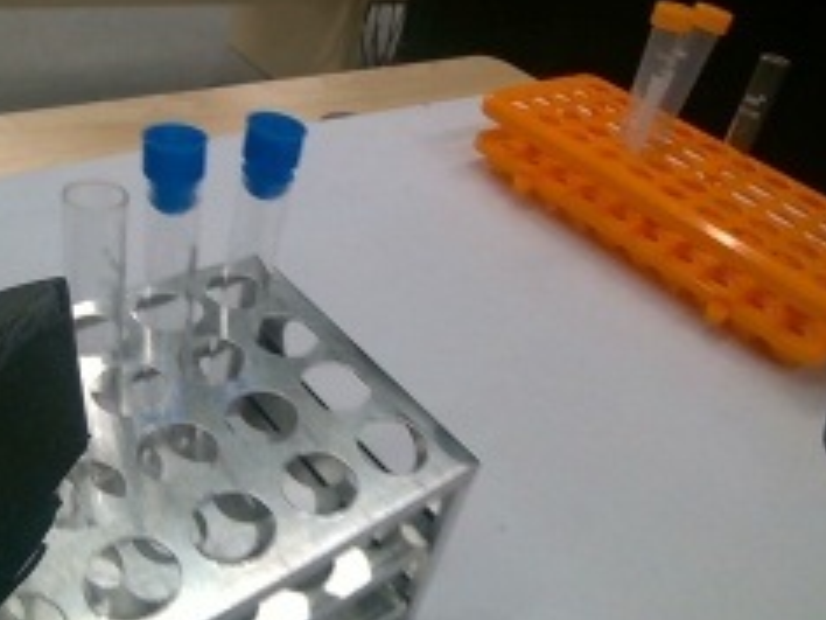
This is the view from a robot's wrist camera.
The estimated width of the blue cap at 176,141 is 14mm.
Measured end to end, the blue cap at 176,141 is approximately 22mm.
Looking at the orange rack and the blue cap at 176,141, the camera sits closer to the blue cap.
